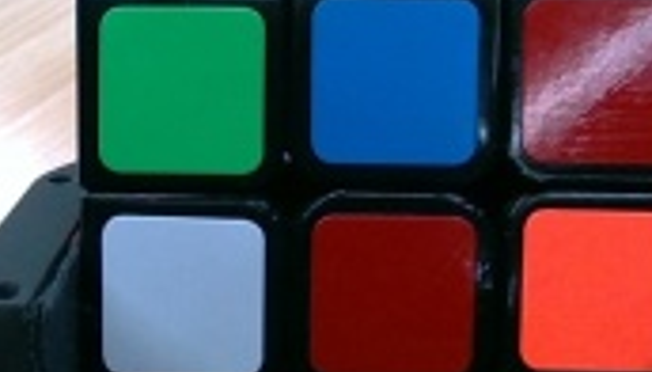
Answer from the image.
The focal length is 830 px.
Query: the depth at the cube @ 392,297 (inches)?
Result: That's 3.1 in.
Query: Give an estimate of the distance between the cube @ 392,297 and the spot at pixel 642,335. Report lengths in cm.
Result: Close to 2.4 cm.
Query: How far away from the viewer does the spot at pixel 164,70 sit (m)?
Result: The spot at pixel 164,70 sits about 0.080 m away.
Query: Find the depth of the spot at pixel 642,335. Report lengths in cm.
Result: 8.0 cm or so.
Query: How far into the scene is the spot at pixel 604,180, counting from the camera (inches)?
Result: The camera is 3.2 in from the spot at pixel 604,180.
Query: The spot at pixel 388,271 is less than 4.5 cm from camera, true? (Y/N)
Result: N.
